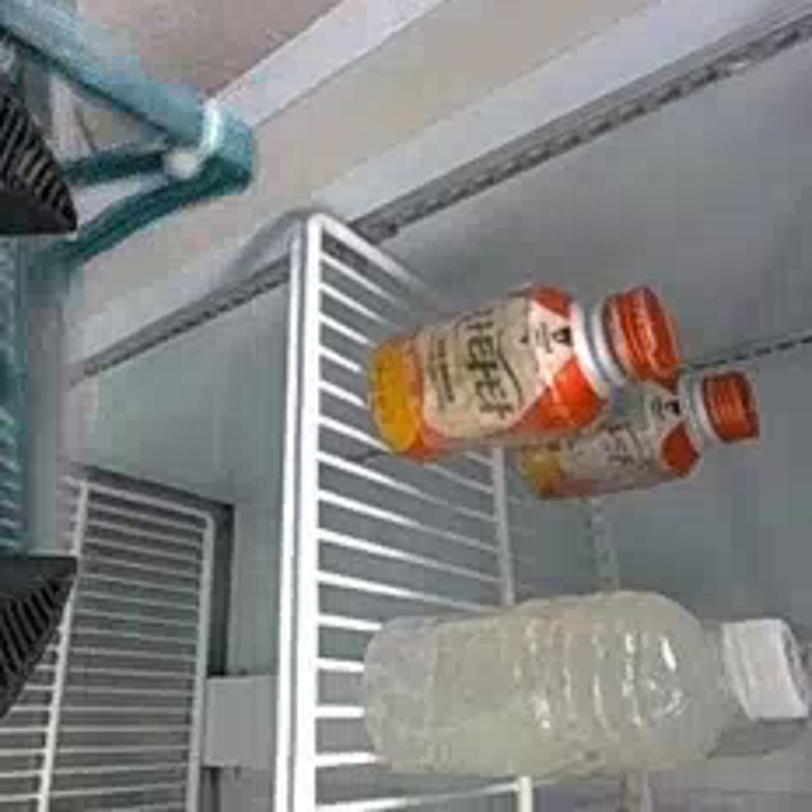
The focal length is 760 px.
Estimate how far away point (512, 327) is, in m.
0.313
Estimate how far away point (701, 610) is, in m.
0.524
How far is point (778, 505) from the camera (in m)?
0.508
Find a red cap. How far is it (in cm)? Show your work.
Pixel: (645, 330)
Endpoints: (632, 293), (657, 377)
Size in the image = √((657 − 632)² + (377 − 293)²) = 88 px
True size ≈ 3.5 cm
Distance = focal length × true size ÷ size in the image = 760 × 3.5 ÷ 88 = 30.2 cm
